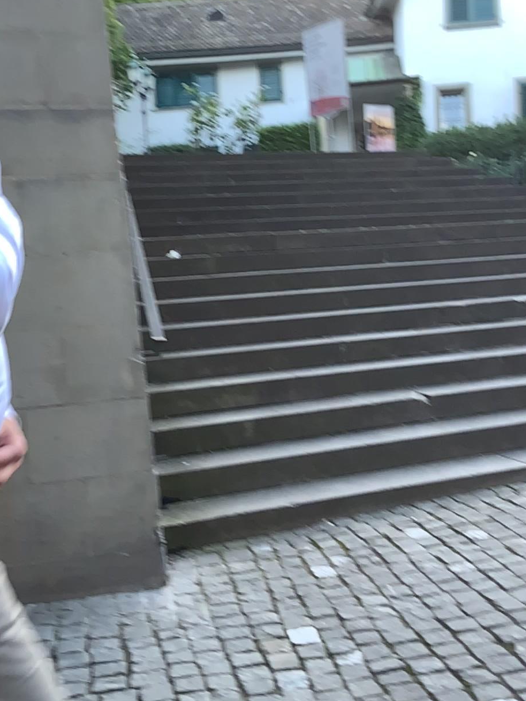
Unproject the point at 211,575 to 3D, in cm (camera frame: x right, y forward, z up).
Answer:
(-21, 377, -91)

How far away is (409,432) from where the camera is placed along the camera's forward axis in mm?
5002

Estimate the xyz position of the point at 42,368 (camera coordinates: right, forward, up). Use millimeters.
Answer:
(-856, 3611, -67)

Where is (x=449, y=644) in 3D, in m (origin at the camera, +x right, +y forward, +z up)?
(0.61, 3.03, -0.96)

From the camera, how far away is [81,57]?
3.54m

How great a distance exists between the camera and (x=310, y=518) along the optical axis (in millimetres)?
4353

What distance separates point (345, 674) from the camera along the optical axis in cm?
288

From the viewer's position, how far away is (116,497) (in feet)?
12.0

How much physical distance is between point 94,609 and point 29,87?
2002 millimetres

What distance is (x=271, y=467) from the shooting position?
4697 millimetres

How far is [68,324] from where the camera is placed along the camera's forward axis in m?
3.60

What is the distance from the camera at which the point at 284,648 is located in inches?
121

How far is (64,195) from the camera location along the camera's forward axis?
357 centimetres
